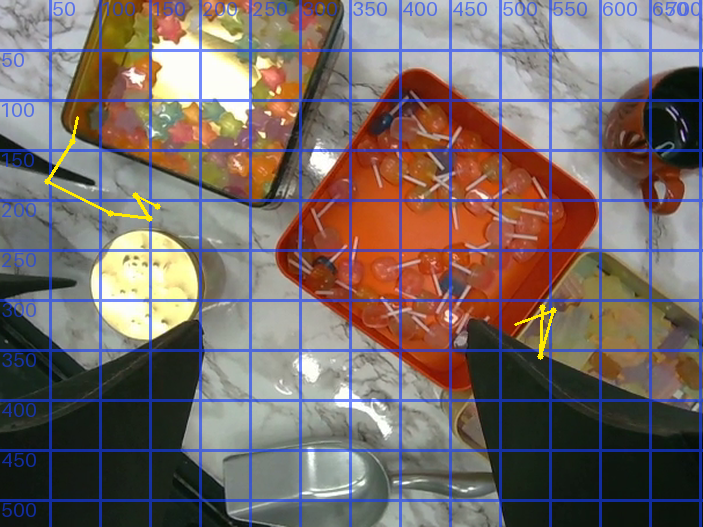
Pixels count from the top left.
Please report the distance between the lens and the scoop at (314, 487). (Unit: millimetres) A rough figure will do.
405 mm
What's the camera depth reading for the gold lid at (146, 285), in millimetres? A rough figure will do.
332 mm
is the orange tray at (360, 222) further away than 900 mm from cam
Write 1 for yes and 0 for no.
0
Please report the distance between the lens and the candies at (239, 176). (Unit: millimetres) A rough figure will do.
377 mm
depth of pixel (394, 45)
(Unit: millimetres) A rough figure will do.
386 mm
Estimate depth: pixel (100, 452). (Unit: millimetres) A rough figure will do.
87 mm
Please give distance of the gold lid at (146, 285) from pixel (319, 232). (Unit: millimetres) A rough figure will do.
141 mm
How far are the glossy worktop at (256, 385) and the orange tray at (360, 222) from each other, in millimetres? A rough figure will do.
170 mm
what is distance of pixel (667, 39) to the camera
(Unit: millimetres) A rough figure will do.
381 mm
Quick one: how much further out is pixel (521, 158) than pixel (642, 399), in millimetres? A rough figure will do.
274 mm
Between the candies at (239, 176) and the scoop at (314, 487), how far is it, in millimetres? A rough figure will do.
281 mm
